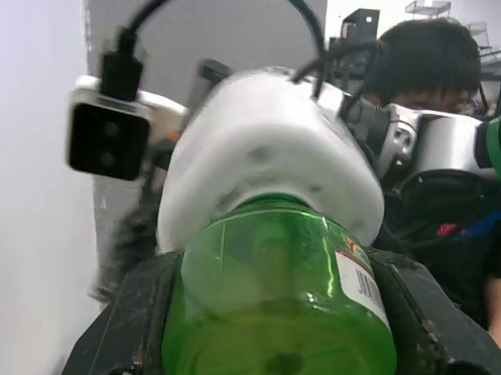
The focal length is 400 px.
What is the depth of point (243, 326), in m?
0.065
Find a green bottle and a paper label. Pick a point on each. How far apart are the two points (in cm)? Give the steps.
Green bottle: pixel (277, 342), depth ~ 6.7 cm
Paper label: pixel (360, 286), depth ~ 7.0 cm
Offset in the image plane ~ 1.7 cm
Depth offset = 7.0 - 6.7 = 0.3 cm
Straight-line distance = sqrt(offset in the image plane**2 + depth offset**2) = sqrt(1.7**2 + 0.3**2) = 1.7 cm
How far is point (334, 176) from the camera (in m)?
0.094
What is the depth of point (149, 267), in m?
0.081
